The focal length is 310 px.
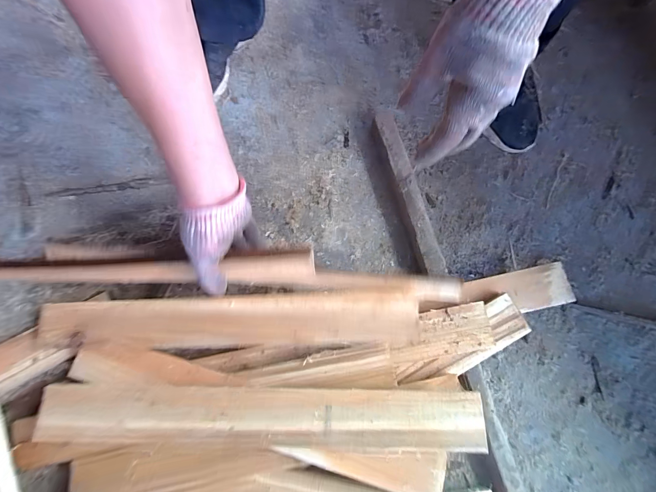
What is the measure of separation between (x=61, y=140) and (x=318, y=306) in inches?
20.62

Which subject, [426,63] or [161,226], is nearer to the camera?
[426,63]

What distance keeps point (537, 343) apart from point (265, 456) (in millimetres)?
453

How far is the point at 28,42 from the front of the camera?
582mm

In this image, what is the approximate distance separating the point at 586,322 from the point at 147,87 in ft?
2.277

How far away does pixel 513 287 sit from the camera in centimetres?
48.3

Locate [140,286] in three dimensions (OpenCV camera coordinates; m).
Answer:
(-0.289, 0.063, 0.481)

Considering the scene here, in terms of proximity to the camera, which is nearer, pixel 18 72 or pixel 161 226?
pixel 161 226

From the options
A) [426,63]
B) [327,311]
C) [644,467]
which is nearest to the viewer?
[426,63]

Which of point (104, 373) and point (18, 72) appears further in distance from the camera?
point (18, 72)

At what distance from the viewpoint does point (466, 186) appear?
1.899ft

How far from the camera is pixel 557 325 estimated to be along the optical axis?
20.81 inches

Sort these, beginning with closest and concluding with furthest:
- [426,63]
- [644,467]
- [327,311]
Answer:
[426,63] → [327,311] → [644,467]

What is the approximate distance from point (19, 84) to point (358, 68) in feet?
2.001

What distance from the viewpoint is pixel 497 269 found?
54.4cm

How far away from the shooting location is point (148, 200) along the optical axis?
1.690 ft

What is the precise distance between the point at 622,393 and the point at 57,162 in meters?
0.993

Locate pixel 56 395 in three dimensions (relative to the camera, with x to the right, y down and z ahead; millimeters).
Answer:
(-336, 185, 388)

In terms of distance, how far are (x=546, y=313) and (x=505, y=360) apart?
11.1cm

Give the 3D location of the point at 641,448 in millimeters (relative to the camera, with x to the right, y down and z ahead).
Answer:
(485, 313, 483)

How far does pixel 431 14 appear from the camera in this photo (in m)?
0.681

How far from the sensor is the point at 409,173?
0.539 m

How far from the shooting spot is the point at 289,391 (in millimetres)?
388
